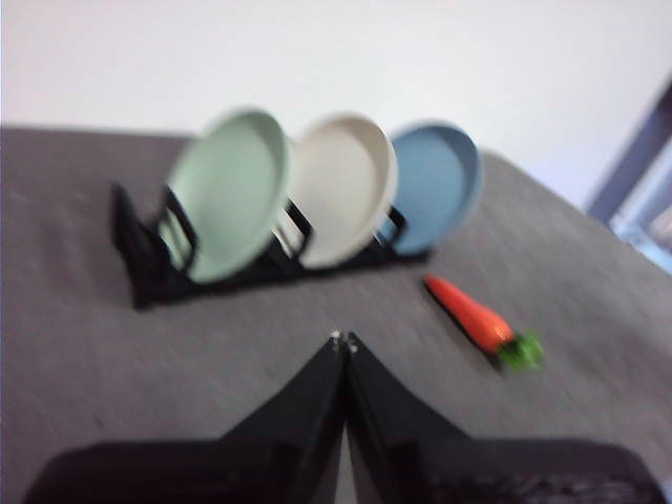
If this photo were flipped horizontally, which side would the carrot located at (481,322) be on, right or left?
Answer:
left
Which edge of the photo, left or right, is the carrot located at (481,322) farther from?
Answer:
left
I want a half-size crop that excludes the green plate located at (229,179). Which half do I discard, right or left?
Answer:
left
